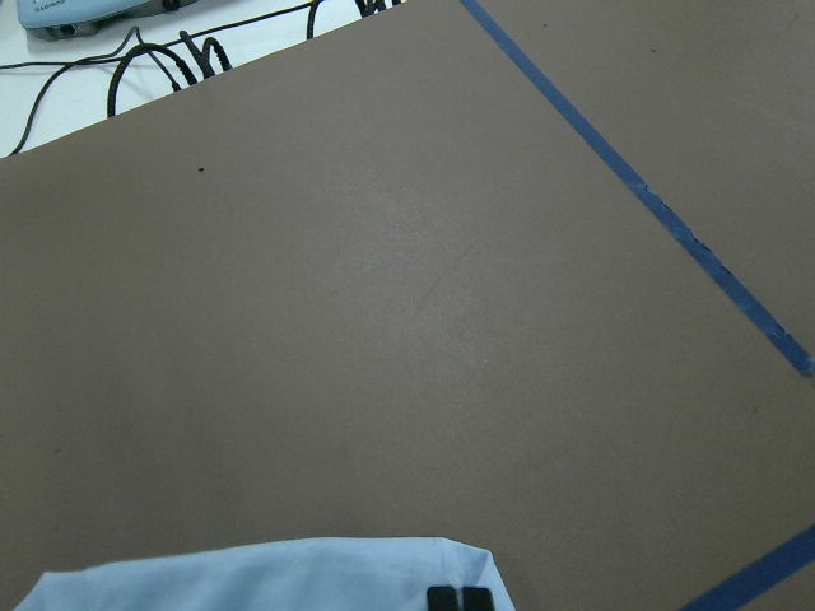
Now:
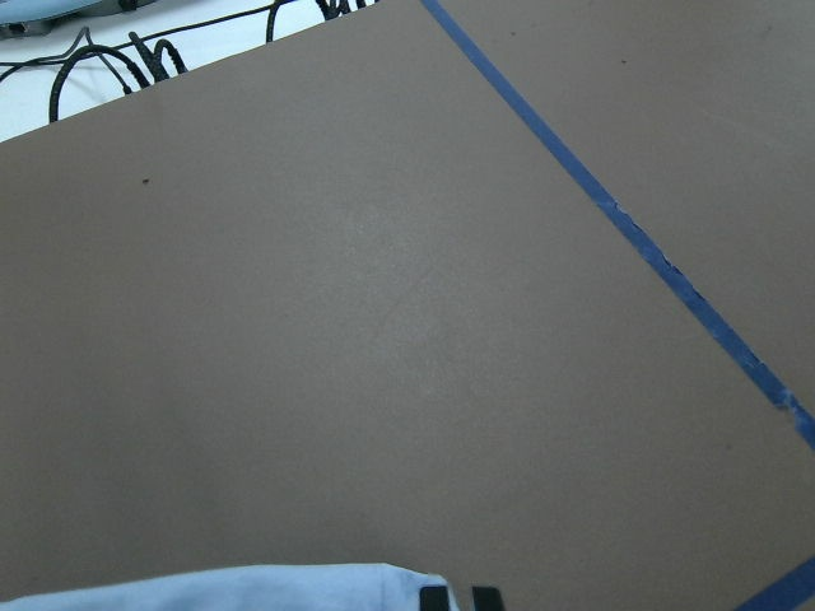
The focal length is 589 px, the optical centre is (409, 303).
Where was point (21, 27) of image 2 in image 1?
[71, 28]
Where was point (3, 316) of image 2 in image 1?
[75, 293]
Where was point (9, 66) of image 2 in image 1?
[61, 66]
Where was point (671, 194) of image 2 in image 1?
[700, 176]
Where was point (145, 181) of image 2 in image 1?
[201, 169]
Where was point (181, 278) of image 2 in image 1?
[237, 258]
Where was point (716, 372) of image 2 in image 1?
[743, 342]
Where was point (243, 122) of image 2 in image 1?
[290, 114]
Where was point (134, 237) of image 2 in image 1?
[192, 221]
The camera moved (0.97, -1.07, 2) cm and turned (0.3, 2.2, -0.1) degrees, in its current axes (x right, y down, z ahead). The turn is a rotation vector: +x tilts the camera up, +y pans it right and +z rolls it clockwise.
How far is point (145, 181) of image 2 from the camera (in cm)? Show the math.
Same point in image 1: (201, 169)
Lens distortion: small
Without the rotation = (201, 169) rotated by (-0.3, -2.2, 0.1) degrees = (176, 170)
Shift in x = 176 - 145 = 31 px
Pixels from centre = 176 - 409 = -233 px
Depth = (focal length * move right - pixels from centre * move ahead) / shift = (589 * 0.97 - (-233) * 2) / 31 = (571.33 - (-466)) / 31 = 1037.33 / 31 = 33.5 cm
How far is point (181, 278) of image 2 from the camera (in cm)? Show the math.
Same point in image 1: (237, 258)
Lens distortion: small
Without the rotation = (237, 258) rotated by (-0.3, -2.2, 0.1) degrees = (212, 260)
Shift in x = 212 - 181 = 31 px
Pixels from centre = 212 - 409 = -197 px
Depth = (focal length * move right - pixels from centre * move ahead) / shift = (589 * 0.97 - (-197) * 2) / 31 = (571.33 - (-394)) / 31 = 965.33 / 31 = 31.1 cm
